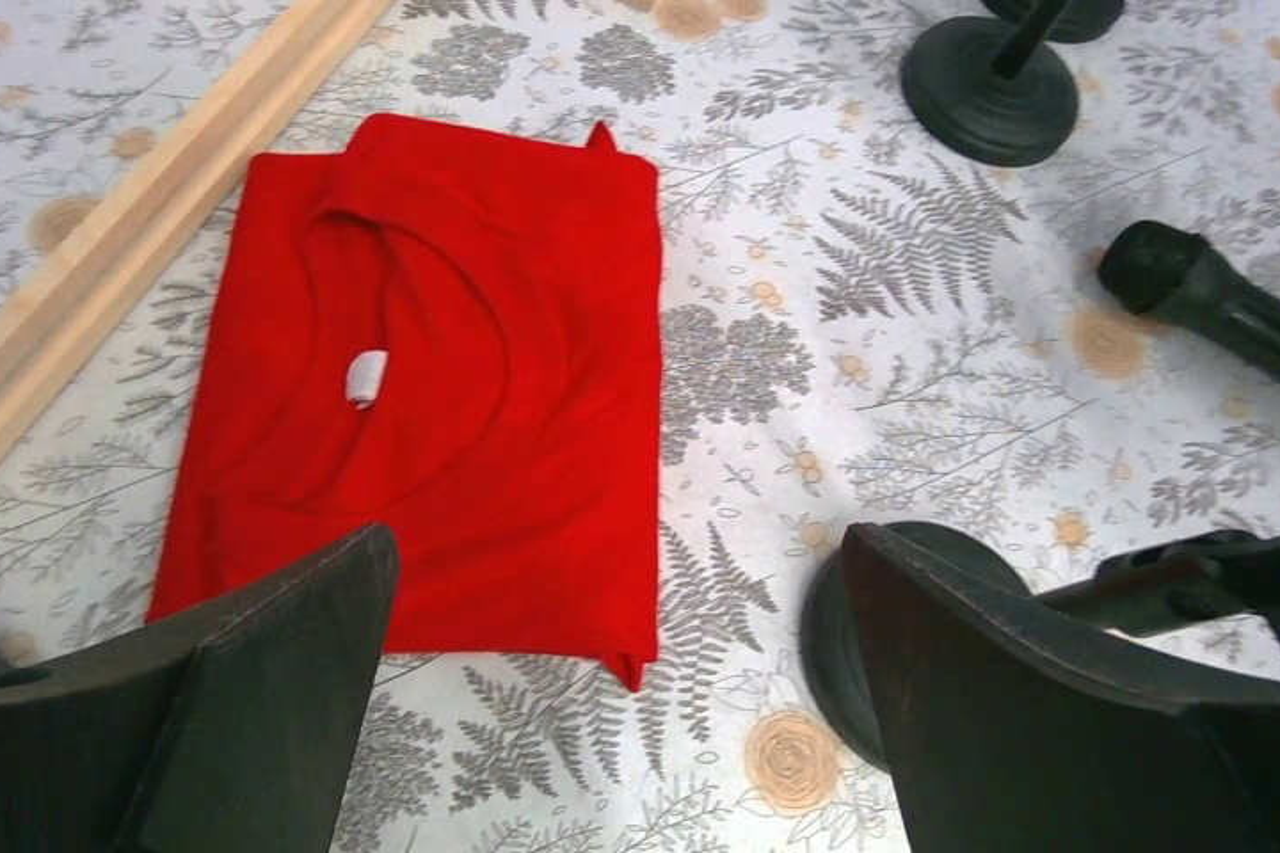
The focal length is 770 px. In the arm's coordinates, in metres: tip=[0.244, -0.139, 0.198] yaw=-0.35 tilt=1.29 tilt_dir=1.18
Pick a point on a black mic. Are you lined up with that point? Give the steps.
Black mic: at (1177, 285)
Spot straight below the gripper: (570, 651)
Offset right in the image ~ 0.305 m
Offset up in the image ~ 0.187 m
Image right, in the arm's axes = (cos(yaw), sin(yaw)) = (cos(-0.35), sin(-0.35)) = (0.939, -0.343)
Image up, in the arm's axes = (-sin(yaw), cos(yaw)) = (0.343, 0.939)
Move = offset right * image right + offset up * image up = 0.305 * (0.939, -0.343) + 0.187 * (0.343, 0.939) = (0.351, 0.071) m
New position = tip + move = (0.244, -0.139) + (0.351, 0.071) = (0.595, -0.068) m
Distance to move = sqrt(0.351**2 + 0.071**2) = 0.358 m
Lined up (within 0.02 m)? 0.358 >= 0.02, so no
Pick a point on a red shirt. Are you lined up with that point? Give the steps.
Red shirt: at (450, 247)
Spot straight below the gripper: (570, 651)
Offset right in the image ~ -0.063 m
Offset up in the image ~ 0.176 m
Image right, in the arm's axes = (cos(yaw), sin(yaw)) = (cos(-0.35), sin(-0.35)) = (0.939, -0.343)
Image up, in the arm's axes = (-sin(yaw), cos(yaw)) = (0.343, 0.939)
Move = offset right * image right + offset up * image up = -0.063 * (0.939, -0.343) + 0.176 * (0.343, 0.939) = (0.001, 0.187) m
New position = tip + move = (0.244, -0.139) + (0.001, 0.187) = (0.245, 0.048) m
Distance to move = sqrt(0.001**2 + 0.187**2) = 0.187 m
Lined up (within 0.02 m)? 0.187 >= 0.02, so no
